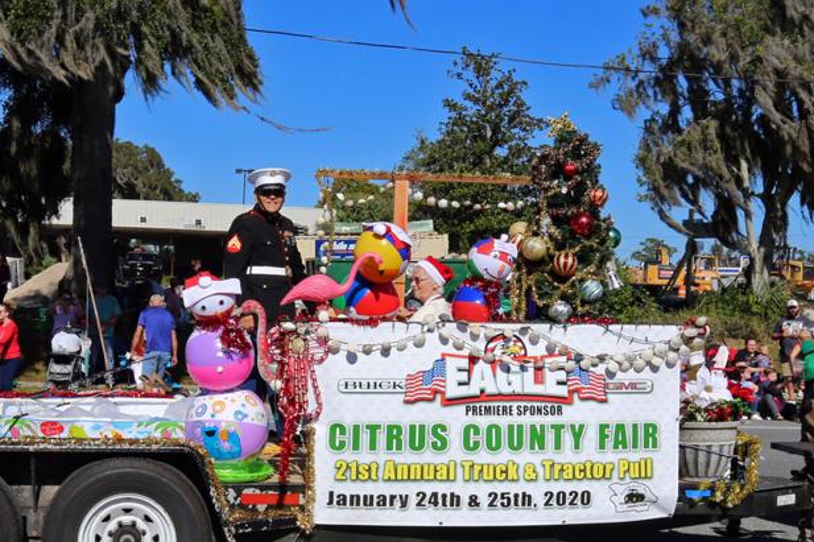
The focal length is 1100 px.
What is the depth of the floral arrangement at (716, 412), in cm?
577.5
